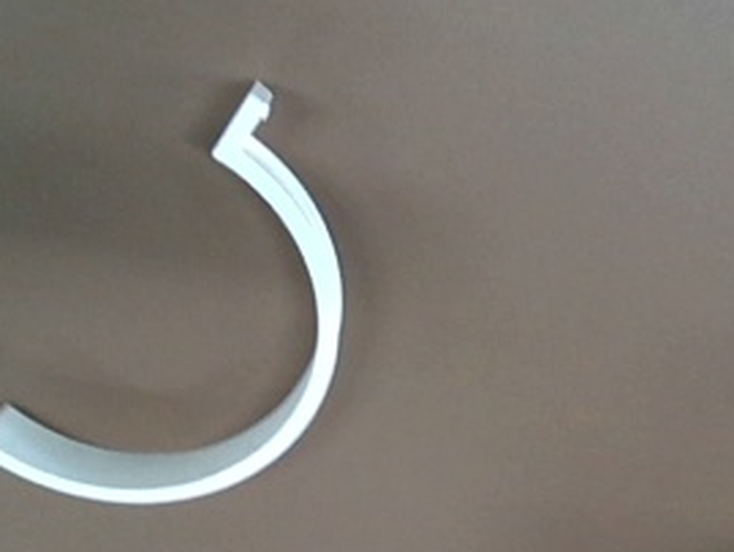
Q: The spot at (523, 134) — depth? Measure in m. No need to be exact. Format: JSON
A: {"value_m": 0.39}
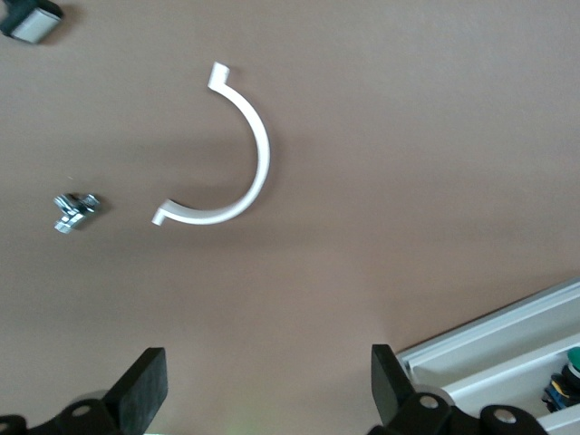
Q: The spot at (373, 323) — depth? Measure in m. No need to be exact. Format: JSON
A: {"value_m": 0.47}
